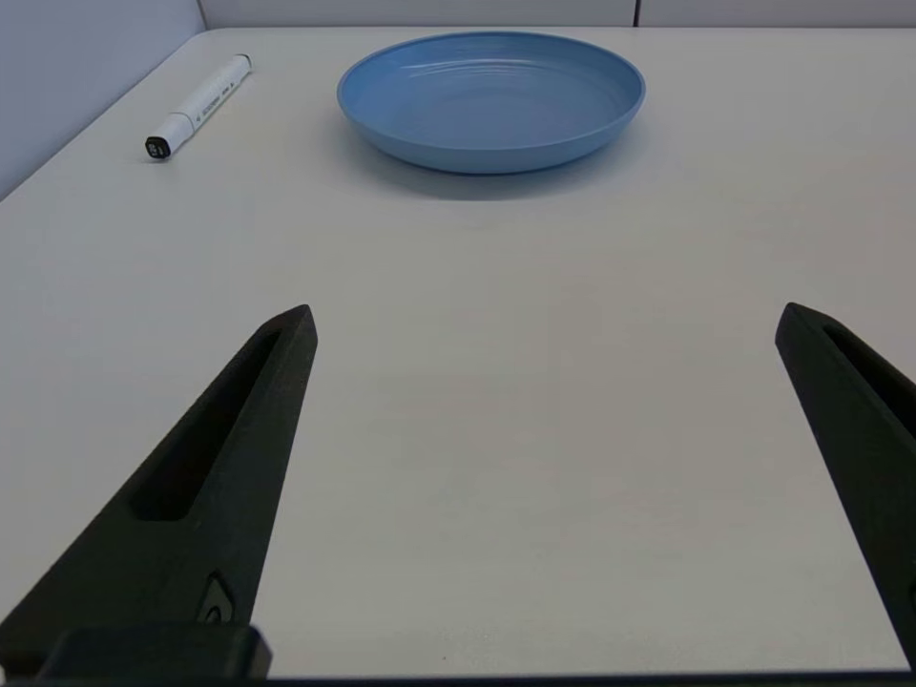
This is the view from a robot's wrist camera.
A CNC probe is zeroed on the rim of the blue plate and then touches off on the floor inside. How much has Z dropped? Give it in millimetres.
23 mm

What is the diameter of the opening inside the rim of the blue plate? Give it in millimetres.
189 mm

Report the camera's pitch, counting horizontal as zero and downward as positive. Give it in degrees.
42 deg

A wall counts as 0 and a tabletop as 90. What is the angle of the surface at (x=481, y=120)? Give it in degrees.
89 deg

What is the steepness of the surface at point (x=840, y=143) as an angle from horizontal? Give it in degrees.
0 deg

